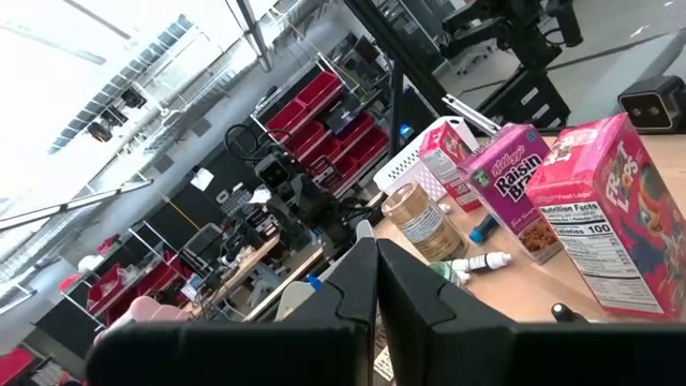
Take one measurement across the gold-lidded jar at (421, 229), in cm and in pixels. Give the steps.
Actual span: about 5.4 cm
Opposite edges: (408, 241), (441, 213)
Span in the image = sqrt((441 - 408)^2 + (241 - 213)^2) = 43 px
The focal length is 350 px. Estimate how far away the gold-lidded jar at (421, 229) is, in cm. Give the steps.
Depth = focal length * actual span / span in the image = 350 * 5.4 / 43 = 44.0 cm
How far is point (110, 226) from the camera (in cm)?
422.0
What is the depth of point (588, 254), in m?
0.23
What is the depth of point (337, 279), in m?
0.08
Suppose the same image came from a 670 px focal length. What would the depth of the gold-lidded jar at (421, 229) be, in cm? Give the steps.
Depth = focal length * actual span / span in the image = 670 * 5.4 / 43 = 84.1 cm
